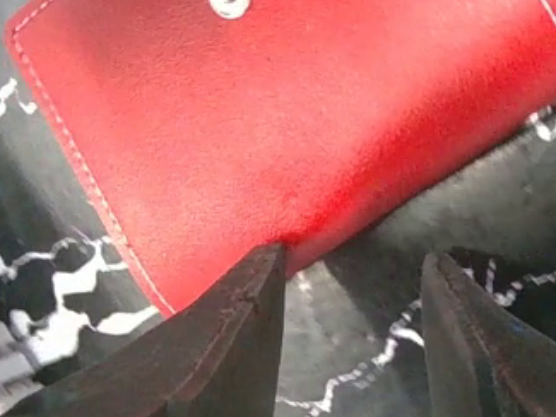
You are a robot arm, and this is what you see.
The range from the camera to the spot at pixel (322, 305) is 16.4 cm.
Looking through the camera, the spot at pixel (247, 311) is about 10.8 cm away.
From the look of it, the spot at pixel (491, 146) is 13.3 cm from the camera.
